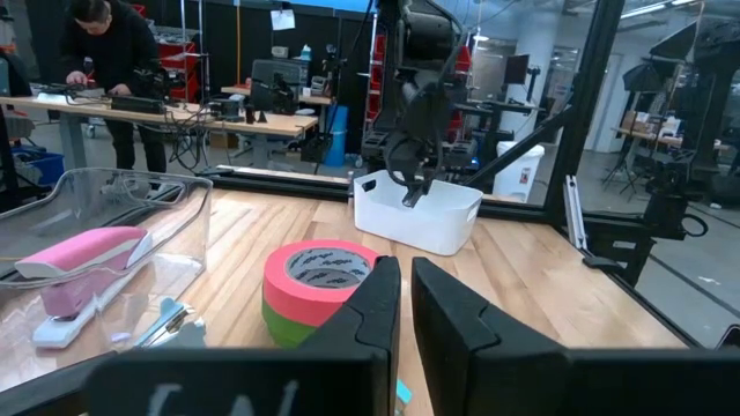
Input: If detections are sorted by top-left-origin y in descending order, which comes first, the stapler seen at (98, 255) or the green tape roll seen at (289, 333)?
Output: the green tape roll
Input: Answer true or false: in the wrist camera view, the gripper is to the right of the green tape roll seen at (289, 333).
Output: true
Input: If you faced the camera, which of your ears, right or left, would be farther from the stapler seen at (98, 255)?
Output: left
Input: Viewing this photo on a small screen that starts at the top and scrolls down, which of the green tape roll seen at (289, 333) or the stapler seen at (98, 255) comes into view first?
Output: the stapler
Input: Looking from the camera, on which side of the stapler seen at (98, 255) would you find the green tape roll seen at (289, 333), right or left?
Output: right
